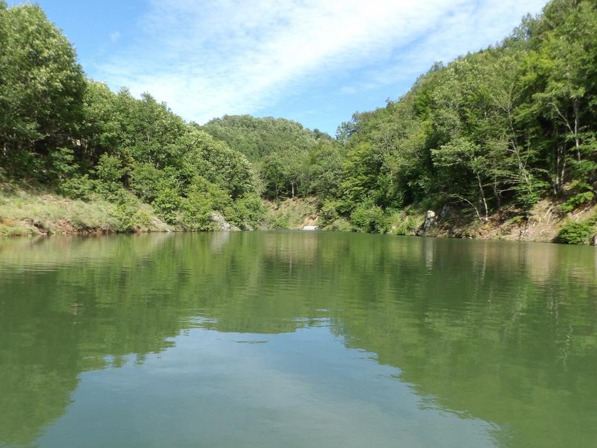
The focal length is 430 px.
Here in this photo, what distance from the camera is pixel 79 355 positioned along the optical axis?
5.55 meters

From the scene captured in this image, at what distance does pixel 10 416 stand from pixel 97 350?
6.44 ft

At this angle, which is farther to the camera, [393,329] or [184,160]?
[184,160]

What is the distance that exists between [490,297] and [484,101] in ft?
145

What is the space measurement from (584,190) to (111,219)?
4139 centimetres

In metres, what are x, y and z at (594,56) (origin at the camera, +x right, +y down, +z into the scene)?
(25.02, -14.16, 37.33)

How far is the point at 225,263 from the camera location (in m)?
16.8

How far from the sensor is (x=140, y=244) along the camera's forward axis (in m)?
26.1

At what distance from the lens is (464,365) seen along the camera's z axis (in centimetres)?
568

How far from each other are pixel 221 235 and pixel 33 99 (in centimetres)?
2039

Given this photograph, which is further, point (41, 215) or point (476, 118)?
point (476, 118)

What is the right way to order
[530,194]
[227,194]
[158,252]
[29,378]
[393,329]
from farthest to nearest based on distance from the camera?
[227,194], [530,194], [158,252], [393,329], [29,378]

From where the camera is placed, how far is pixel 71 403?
13.7 feet

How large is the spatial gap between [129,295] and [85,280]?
264cm

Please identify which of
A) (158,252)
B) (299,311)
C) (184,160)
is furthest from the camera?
(184,160)

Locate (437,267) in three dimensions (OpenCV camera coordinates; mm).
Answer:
(5321, 1690, 16684)

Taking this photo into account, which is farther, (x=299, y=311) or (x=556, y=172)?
(x=556, y=172)

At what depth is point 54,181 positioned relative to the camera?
38773mm

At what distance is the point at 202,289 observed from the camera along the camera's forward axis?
10.8 m

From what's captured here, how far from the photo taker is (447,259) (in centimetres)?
2042

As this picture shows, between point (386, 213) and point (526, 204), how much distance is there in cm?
2777

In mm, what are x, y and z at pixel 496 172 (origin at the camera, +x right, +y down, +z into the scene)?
(19796, -5171, 43776)

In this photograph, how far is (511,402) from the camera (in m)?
4.53
